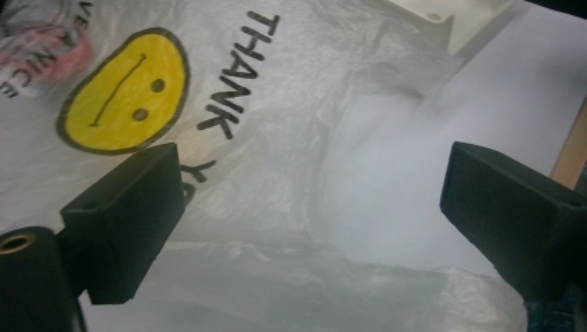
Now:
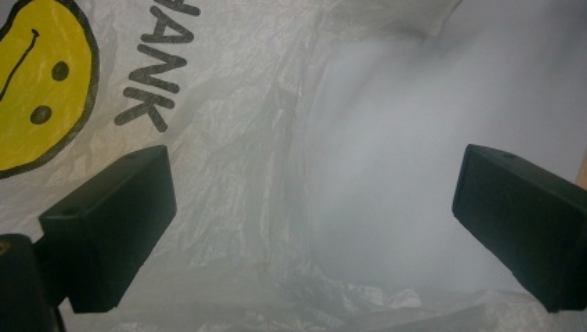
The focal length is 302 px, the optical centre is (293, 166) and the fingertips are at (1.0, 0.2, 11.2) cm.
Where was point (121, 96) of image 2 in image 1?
[203, 109]
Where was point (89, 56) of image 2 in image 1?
[182, 78]
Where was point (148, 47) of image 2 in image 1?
[226, 78]
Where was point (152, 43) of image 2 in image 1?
[229, 76]
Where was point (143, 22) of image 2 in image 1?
[224, 60]
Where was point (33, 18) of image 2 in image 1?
[144, 46]
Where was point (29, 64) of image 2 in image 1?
[135, 77]
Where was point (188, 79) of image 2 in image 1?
[251, 105]
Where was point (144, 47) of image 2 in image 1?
[223, 78]
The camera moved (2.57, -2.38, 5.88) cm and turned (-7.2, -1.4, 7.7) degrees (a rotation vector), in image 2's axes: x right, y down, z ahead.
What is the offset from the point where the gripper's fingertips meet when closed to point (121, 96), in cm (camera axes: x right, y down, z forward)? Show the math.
In image 1: (203, 109)
Lens distortion: small
Without the rotation = (203, 109) rotated by (7.2, 1.4, -7.7) degrees = (199, 82)
Disparity in x = 199 − 121 = 78 px
Pixels from centre = 199 − 293 = -94 px
Depth = (focal length × move right − pixels from centre × move ahead) / disparity = (302 × 2.57 − (-94) × 5.88) / 78 = (776.14 − (-552.72)) / 78 = 1328.86 / 78 = 17.0 cm
Right of the camera ≈ -9.8 cm
Down from the camera ≈ -4.0 cm
Offset = (right, down, depth) − fingertips = (-9.8, -4.0, 17.0) − (1.0, 0.2, 11.2) = (-10.8, -4.2, 5.8) cm
Between the fingers? no
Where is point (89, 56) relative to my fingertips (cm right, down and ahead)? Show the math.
In image 1: (182, 78)
Lens distortion: small
Without the rotation = (182, 78) rotated by (7.2, 1.4, -7.7) degrees = (172, 52)
Disparity in x = 172 − 89 = 83 px
Pixels from centre = 172 − 293 = -121 px
Depth = (focal length × move right − pixels from centre × move ahead) / disparity = (302 × 2.57 − (-121) × 5.88) / 83 = (776.14 − (-711.48)) / 83 = 1487.62 / 83 = 17.9 cm
Right of the camera ≈ -12.2 cm
Down from the camera ≈ -6.7 cm
Offset = (right, down, depth) − fingertips = (-12.2, -6.7, 17.9) − (1.0, 0.2, 11.2) = (-13.2, -6.9, 6.7) cm
Between the fingers? no
